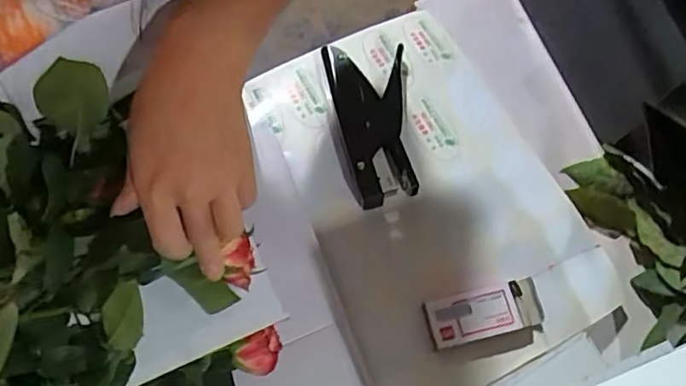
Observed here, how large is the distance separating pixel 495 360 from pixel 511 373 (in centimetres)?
1.5

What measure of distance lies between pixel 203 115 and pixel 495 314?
274mm

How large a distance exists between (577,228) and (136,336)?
36.1cm

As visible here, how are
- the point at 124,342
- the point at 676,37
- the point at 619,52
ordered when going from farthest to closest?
the point at 619,52 > the point at 676,37 > the point at 124,342

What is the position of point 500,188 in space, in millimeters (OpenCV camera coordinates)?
(134, -4, 508)

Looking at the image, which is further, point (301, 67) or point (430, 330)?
point (301, 67)

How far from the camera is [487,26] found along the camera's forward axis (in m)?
0.59

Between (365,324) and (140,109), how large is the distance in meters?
0.23

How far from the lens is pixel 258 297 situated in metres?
0.42

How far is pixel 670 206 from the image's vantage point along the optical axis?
0.49m

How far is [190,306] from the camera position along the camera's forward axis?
0.41 m

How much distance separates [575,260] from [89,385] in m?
0.38

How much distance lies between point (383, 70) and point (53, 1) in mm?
312

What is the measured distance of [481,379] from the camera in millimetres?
445

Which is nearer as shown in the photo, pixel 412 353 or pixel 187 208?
pixel 187 208

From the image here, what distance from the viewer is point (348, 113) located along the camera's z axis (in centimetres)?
51.5

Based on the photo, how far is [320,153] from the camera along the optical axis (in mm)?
519

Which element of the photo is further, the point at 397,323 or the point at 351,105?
the point at 351,105

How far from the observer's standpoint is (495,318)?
1.502ft

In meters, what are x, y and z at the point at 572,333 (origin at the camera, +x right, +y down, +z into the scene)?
(0.175, 0.107, 0.454)

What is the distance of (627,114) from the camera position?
516mm

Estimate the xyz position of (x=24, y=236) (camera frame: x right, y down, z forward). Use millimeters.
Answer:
(-179, 24, 334)

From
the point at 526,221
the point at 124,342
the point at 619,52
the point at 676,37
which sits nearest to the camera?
the point at 124,342
